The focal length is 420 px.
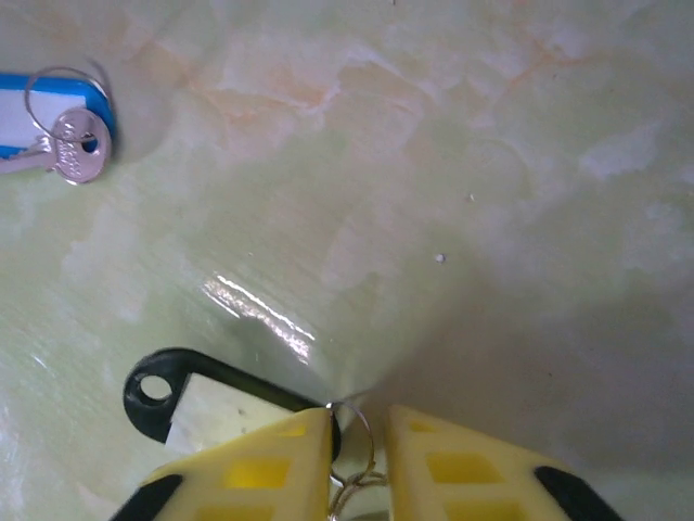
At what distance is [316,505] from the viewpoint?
0.06m

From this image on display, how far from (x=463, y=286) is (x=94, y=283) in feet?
0.31

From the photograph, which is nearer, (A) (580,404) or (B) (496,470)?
(B) (496,470)

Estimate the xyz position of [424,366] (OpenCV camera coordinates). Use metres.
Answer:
(0.016, 0.023, 0.092)

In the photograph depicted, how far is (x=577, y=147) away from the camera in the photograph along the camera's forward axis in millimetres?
82

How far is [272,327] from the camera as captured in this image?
100 mm

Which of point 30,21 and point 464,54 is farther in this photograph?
point 30,21

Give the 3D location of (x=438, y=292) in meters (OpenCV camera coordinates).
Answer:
(0.019, 0.007, 0.090)

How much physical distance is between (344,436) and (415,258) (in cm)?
4.4

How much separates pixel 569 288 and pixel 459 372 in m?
0.03

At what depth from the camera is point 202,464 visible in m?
0.07

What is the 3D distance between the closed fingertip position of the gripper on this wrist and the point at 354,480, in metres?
0.01

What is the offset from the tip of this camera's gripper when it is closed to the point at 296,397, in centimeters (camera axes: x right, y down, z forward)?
(-1.4, -0.6, 0.2)

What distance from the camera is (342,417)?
0.10 metres

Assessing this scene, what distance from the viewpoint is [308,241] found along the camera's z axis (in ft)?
0.32

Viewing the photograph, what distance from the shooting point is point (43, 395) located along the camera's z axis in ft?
0.39

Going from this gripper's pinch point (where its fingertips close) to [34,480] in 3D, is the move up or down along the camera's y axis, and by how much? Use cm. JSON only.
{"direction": "down", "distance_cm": 2.7}

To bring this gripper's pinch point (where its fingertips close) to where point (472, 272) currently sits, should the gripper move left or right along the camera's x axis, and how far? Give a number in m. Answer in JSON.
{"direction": "right", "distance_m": 0.024}

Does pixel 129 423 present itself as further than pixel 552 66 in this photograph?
Yes

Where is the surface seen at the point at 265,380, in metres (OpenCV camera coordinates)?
(-0.020, 0.028, 0.099)

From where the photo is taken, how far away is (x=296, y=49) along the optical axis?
9.3 cm

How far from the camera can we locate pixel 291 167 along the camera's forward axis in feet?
0.31

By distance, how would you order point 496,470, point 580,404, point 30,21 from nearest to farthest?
point 496,470
point 580,404
point 30,21

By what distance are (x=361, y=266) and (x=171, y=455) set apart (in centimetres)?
7.1

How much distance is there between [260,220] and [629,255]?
0.08m

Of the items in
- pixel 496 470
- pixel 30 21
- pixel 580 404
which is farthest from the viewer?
pixel 30 21
